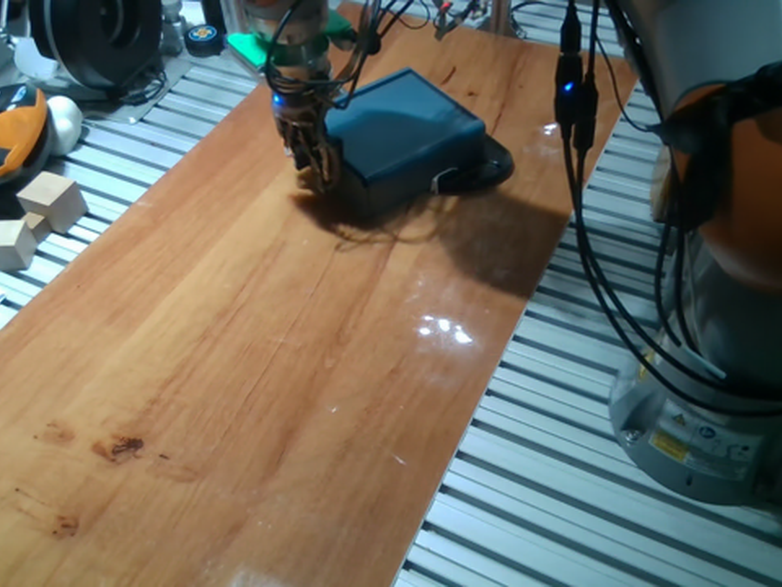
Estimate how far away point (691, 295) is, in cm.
69.9
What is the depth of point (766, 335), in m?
0.656
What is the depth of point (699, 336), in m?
0.680
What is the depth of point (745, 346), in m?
0.660
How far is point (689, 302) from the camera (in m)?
0.697
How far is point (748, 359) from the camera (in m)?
0.658
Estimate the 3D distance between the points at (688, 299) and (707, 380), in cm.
7.7
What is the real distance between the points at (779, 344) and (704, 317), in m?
0.065
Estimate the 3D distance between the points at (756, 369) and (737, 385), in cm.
2.2
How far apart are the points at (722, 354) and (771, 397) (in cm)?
5.6
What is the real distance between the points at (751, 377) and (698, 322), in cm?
6.5
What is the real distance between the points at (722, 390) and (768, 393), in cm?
3.7
